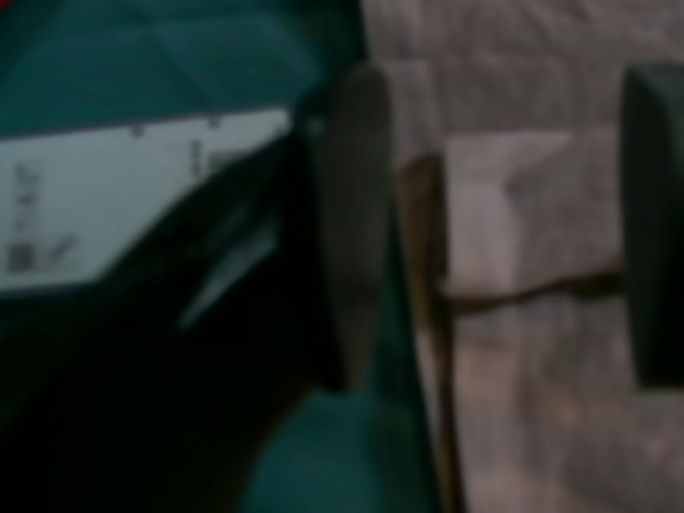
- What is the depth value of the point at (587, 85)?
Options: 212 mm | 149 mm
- 212 mm
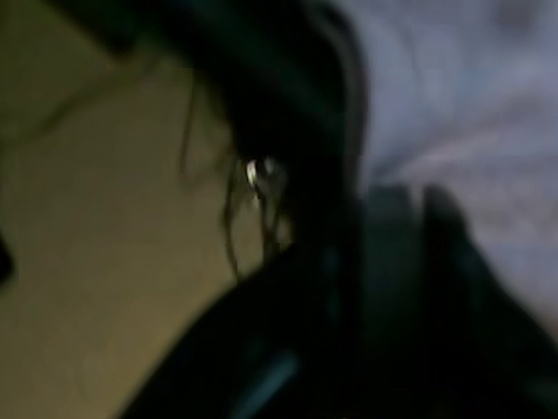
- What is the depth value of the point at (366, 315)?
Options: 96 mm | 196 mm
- 96 mm
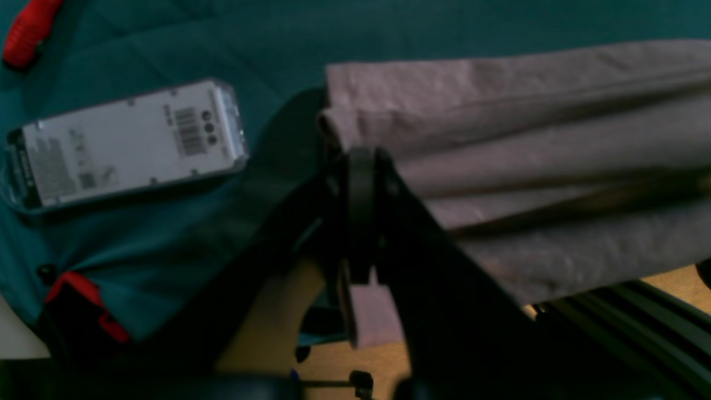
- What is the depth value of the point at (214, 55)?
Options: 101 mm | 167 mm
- 167 mm
